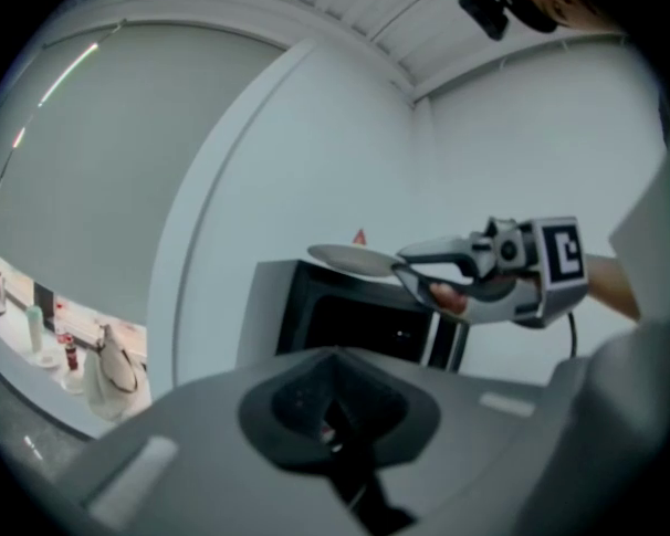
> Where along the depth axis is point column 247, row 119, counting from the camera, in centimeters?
44.5
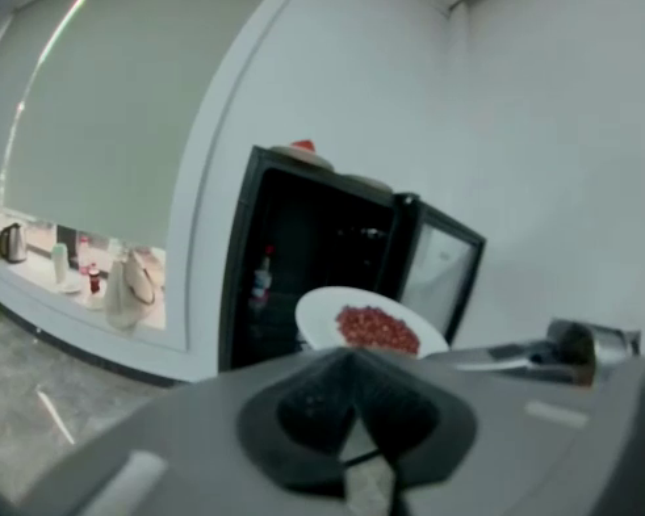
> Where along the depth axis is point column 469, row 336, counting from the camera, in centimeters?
56.5
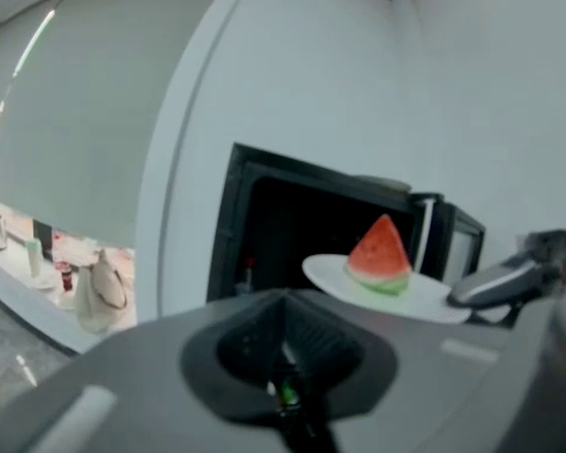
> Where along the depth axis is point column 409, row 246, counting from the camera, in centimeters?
31.5
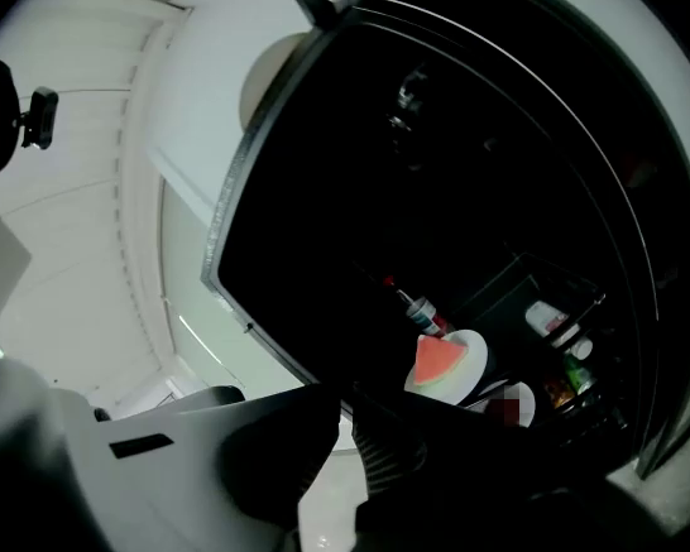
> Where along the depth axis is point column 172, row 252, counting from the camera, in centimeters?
133.3
